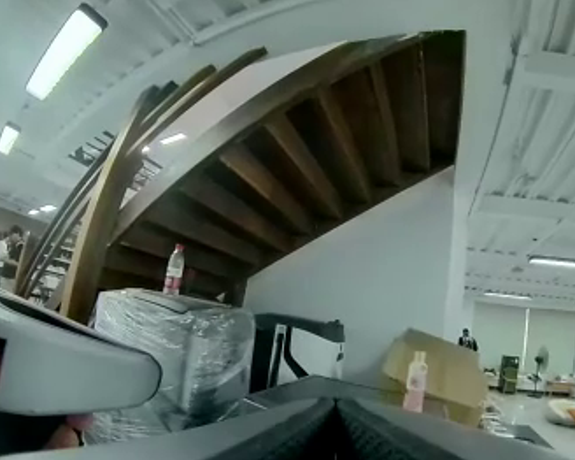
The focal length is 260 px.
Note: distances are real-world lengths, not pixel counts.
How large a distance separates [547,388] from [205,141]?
635.0cm

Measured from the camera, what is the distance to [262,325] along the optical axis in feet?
5.496

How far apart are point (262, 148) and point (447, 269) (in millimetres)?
1570

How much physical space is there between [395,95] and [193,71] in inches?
47.79

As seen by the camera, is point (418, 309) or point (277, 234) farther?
point (277, 234)

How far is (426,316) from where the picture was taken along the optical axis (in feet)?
5.664

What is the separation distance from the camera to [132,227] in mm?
1479

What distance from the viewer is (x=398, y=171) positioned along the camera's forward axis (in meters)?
1.915

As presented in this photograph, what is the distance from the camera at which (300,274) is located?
225.5 cm

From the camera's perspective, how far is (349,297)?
6.609 feet

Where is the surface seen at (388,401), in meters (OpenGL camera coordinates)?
(0.356, -0.625, -0.799)

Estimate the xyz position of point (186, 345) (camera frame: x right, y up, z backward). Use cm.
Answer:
(-38.2, -40.8, -91.0)

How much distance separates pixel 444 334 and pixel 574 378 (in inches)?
179.06

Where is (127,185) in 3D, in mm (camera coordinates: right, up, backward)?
(-1009, 297, -1610)

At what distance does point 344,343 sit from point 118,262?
1738mm

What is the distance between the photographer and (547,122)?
1.268 metres

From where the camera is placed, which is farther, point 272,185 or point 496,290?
point 496,290

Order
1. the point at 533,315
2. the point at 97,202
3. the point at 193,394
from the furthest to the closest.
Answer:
1. the point at 533,315
2. the point at 97,202
3. the point at 193,394

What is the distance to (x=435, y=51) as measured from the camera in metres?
1.174

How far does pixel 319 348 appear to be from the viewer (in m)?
1.518

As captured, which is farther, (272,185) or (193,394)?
(272,185)

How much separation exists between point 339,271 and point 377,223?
0.507m

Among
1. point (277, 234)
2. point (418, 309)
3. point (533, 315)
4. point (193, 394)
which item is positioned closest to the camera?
point (193, 394)
